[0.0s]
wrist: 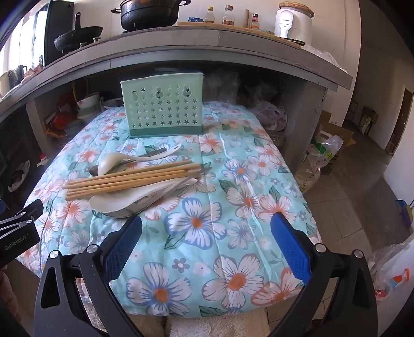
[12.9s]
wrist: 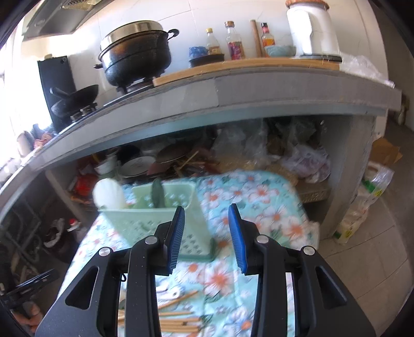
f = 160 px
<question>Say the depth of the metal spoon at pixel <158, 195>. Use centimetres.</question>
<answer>22.1</answer>
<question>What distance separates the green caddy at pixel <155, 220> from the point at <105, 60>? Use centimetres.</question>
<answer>56.6</answer>
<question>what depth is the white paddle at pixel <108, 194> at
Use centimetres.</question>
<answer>27.5</answer>
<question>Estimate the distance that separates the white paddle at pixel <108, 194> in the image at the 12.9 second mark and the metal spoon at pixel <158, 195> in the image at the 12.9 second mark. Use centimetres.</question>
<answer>13.6</answer>
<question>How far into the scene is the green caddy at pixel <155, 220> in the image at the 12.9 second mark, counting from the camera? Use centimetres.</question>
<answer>21.4</answer>
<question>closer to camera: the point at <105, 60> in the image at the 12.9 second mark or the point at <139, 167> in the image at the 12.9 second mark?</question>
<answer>point at <105, 60> in the image at the 12.9 second mark</answer>
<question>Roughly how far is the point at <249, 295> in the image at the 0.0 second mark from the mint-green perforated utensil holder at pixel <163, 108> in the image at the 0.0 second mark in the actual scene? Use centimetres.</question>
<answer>35.7</answer>
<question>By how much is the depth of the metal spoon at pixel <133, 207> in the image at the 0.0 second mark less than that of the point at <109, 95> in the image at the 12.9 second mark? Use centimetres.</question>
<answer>62.7</answer>
